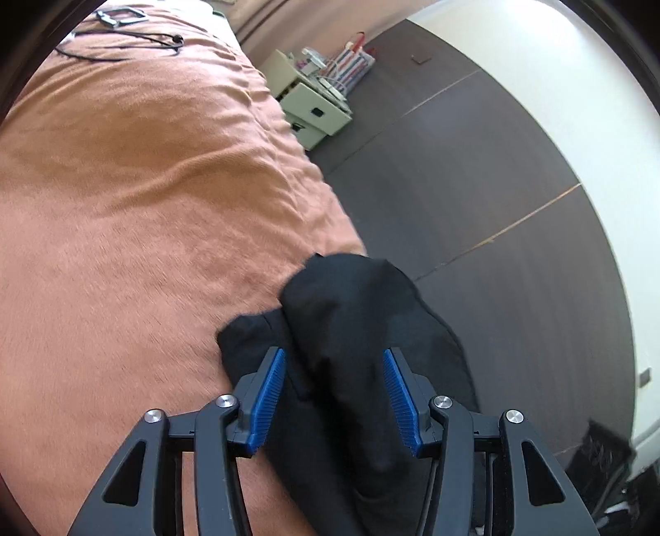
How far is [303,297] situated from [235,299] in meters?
0.045

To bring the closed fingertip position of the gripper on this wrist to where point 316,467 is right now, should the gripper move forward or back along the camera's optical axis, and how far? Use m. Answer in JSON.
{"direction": "back", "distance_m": 0.028}

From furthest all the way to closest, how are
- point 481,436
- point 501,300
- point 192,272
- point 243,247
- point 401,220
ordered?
point 401,220, point 501,300, point 243,247, point 192,272, point 481,436

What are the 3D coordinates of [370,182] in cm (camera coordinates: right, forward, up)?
(18.7, 115.6, 49.7)

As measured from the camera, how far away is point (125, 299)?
3.82 inches

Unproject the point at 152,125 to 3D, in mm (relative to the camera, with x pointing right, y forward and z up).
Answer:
(-134, 125, 119)

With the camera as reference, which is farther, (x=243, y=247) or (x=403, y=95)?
(x=403, y=95)

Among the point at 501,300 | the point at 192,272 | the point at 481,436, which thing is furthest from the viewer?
the point at 501,300

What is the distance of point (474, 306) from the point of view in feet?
3.121

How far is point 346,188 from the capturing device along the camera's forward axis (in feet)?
4.038

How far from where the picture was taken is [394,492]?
0.100m

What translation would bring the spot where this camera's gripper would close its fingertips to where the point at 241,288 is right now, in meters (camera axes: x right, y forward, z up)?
(-0.059, 0.029, 0.032)

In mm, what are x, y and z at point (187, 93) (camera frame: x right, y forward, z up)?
(-125, 144, 165)

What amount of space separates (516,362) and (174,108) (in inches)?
49.98

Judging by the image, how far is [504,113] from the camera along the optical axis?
740 mm

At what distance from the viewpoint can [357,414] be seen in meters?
0.116

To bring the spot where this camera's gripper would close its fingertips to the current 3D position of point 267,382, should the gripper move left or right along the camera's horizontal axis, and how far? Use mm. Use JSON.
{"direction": "left", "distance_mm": 25}

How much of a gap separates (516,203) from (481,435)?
1.094 metres

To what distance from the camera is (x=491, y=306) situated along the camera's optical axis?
0.906 metres

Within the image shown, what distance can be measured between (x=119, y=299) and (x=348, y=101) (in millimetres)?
1503

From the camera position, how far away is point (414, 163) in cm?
102.4

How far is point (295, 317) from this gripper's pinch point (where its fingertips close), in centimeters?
2.8

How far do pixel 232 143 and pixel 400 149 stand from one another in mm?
1089

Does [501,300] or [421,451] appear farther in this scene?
[501,300]

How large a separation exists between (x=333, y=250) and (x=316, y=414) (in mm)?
180

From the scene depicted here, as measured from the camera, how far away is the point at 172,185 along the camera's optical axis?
14.3cm

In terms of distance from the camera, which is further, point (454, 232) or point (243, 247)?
point (454, 232)
